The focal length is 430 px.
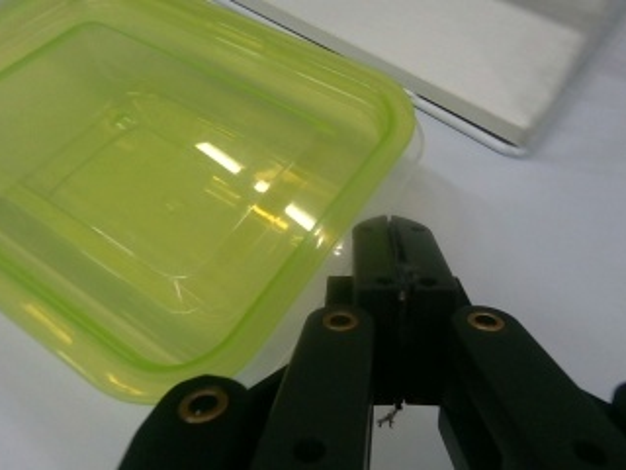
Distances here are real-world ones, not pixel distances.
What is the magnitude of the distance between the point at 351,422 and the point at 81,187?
16.6cm

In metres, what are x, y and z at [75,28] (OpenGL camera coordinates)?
(-0.121, 0.106, -0.227)

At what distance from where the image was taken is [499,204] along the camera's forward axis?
165 millimetres

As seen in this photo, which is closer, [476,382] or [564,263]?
[476,382]

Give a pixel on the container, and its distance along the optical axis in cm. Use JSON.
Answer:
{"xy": [157, 185], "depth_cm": 17.6}

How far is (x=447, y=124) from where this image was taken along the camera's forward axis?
0.19m

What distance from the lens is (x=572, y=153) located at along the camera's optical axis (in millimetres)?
176

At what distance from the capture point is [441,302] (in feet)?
0.25

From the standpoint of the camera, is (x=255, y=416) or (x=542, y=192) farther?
(x=542, y=192)

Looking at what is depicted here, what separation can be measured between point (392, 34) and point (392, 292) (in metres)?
0.17

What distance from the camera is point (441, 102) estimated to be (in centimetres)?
18.3

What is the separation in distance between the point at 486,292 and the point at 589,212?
0.193ft

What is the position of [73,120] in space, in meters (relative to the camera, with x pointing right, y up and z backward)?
(-0.106, 0.051, -0.196)

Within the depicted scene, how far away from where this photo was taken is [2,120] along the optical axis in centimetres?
19.7

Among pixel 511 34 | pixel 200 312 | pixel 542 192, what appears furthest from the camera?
pixel 511 34

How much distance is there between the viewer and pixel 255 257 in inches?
6.05

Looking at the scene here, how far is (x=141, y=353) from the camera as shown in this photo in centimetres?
13.1

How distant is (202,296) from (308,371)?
93mm
